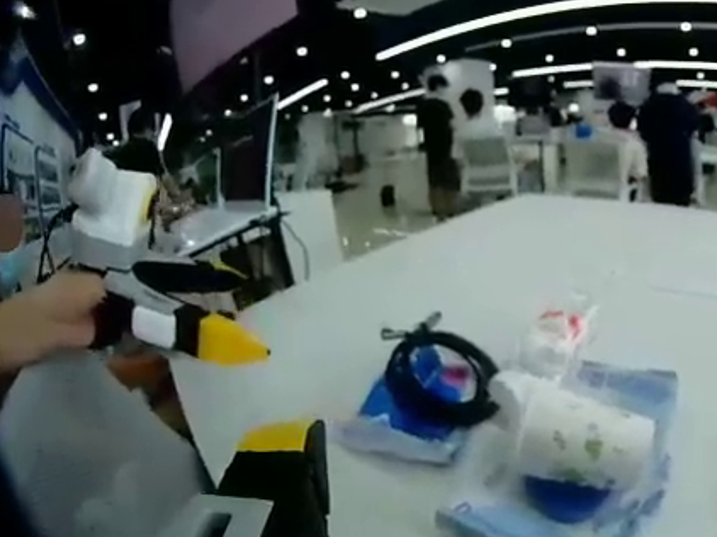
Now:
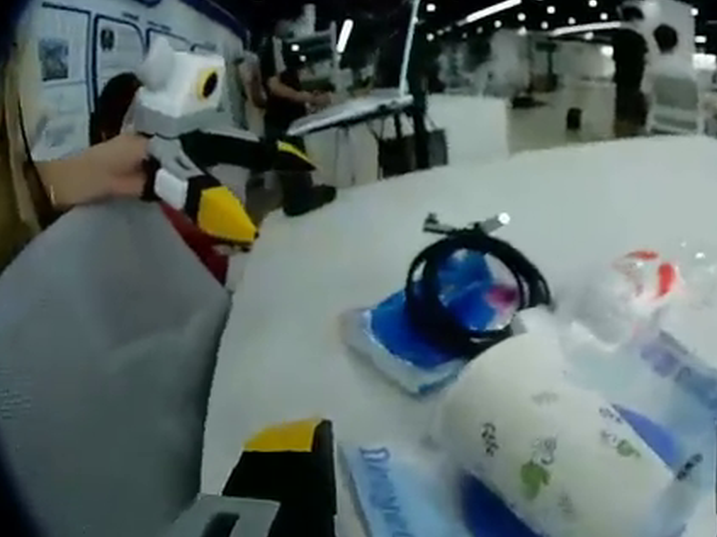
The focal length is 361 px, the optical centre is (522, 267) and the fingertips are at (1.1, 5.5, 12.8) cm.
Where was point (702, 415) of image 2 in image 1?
[636, 397]
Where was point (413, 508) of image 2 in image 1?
[513, 525]
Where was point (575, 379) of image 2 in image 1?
[578, 396]
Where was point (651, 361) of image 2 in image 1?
[587, 380]
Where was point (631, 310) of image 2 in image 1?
[562, 352]
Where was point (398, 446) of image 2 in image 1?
[470, 495]
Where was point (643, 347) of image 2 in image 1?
[577, 374]
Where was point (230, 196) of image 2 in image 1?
[229, 322]
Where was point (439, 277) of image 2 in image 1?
[414, 374]
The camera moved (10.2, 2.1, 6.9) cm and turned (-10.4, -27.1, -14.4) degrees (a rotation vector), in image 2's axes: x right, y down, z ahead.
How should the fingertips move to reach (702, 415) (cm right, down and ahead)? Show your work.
Match in image 1: (636, 397)
Lens distortion: too large to triangulate
Depth by eye ≈ 17.3 cm
Right of the camera ≈ 10.2 cm
Down from the camera ≈ 8.3 cm
Offset = (right, down, depth) - fingertips = (10.2, 8.3, 17.3) - (1.1, 5.5, 12.8) = (9.1, 2.8, 4.5) cm
Is that point where the fingertips would close? no
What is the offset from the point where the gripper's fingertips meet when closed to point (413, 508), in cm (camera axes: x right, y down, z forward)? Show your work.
Match in image 1: (513, 525)
Lens distortion: large, but it mostly cancels out here
With the camera's turn undone = (513, 525) rotated by (10.4, 27.1, 14.4) degrees = (628, 460)
Disparity in x = 628 - 413 = 215 px
Pixels from centre = 628 - 522 = 106 px
Depth = (focal length · move right - pixels from centre · move ahead) / disparity = (361 · 10.2 - 106 · 6.9) / 215 = (3682.2 - 731.4) / 215 = 2950.8 / 215 = 13.7 cm
Right of the camera ≈ -5.1 cm
Down from the camera ≈ 11.4 cm
Offset = (right, down, depth) - fingertips = (-5.1, 11.4, 13.7) - (1.1, 5.5, 12.8) = (-6.2, 5.9, 0.9) cm
Is that point where the fingertips would close? no
